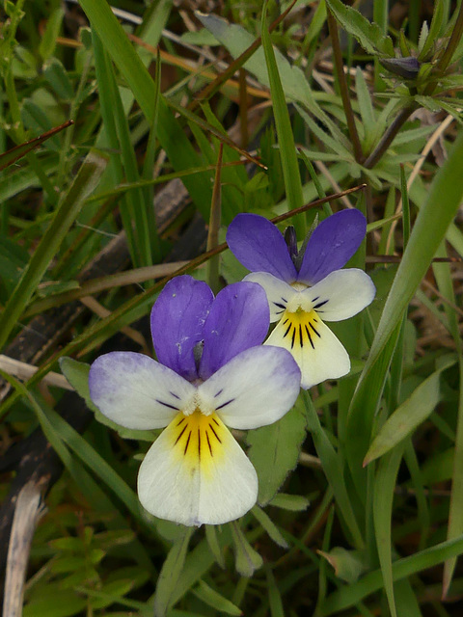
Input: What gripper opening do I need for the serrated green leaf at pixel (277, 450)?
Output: 0.6 centimetres
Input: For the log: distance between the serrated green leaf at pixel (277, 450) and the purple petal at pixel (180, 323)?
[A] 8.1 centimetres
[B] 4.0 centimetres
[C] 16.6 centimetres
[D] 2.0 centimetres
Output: [D]
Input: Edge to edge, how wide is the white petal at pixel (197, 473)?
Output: 1.2 centimetres
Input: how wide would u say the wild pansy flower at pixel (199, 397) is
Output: 2.0 centimetres
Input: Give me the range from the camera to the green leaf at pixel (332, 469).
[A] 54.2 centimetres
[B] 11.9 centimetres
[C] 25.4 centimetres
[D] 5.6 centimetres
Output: [B]
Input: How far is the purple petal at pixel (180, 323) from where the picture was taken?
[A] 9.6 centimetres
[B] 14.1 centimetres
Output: [A]
